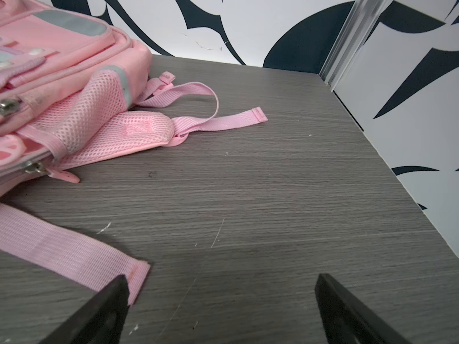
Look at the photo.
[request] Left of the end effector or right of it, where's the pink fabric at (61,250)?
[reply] left
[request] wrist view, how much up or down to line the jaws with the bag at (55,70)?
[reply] up by 0.09 meters
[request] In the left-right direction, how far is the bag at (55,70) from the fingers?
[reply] left by 0.16 meters
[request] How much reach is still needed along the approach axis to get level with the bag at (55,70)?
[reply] 0.15 meters
